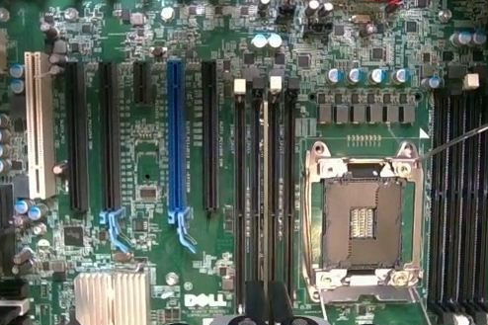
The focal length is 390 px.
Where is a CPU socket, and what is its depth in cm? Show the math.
Pixel: (361, 221)
Endpoints: (363, 157), (363, 295)
Size in the image = 295 - 157 = 138 px
Real size ≈ 8.6 cm
Depth = focal length · real size / size in the image = 390 · 8.6 / 138 = 24.3 cm
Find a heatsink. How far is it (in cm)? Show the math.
Pixel: (114, 305)
Endpoints: (76, 308), (149, 304)
Size in the image = √((149 - 76)² + (308 - 304)²) = 73 px
Real size ≈ 4.5 cm
Depth = focal length · real size / size in the image = 390 · 4.5 / 73 = 24.0 cm
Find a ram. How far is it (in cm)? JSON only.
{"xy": [265, 203], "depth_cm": 24.0}
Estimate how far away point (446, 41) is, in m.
0.24
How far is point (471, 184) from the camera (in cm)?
24.3
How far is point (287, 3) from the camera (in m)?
0.21
